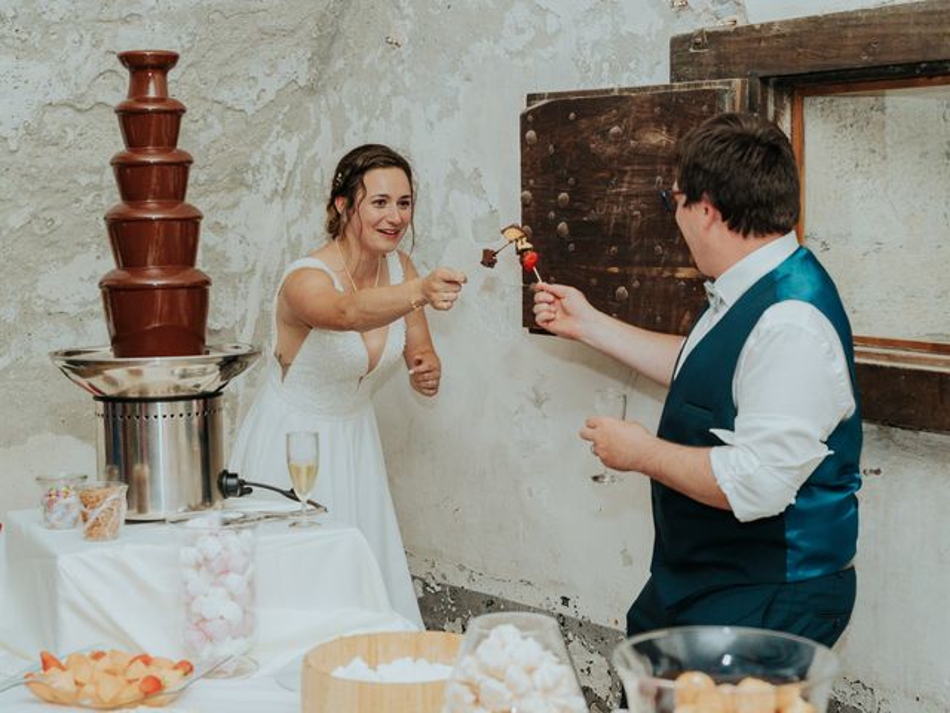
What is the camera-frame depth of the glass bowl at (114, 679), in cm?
213.5
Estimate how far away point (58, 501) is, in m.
2.80
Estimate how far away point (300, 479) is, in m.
2.91
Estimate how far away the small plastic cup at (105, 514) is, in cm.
270.7
